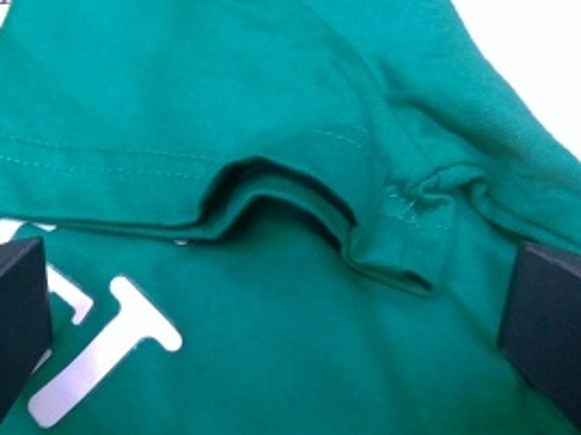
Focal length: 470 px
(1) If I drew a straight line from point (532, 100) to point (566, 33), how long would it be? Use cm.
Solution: 4.3 cm.
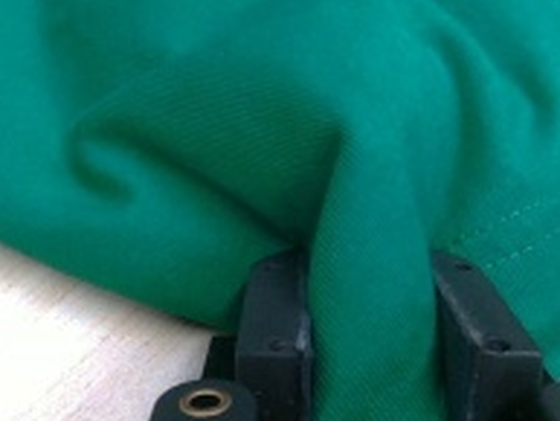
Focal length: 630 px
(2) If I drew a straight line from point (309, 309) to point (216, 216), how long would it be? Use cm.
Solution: 2.7 cm.
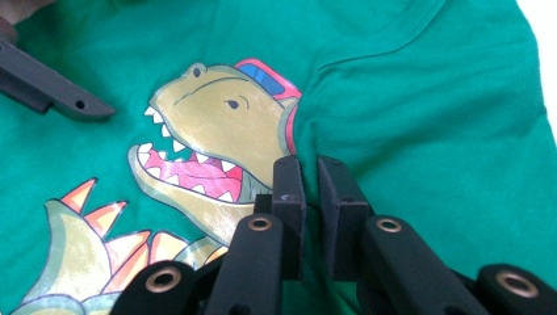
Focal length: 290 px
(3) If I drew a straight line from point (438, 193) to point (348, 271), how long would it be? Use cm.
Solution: 4.2 cm.
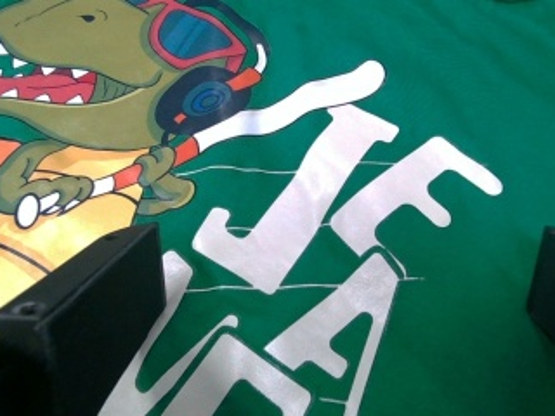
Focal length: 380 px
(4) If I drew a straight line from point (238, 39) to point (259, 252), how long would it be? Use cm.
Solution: 8.5 cm.
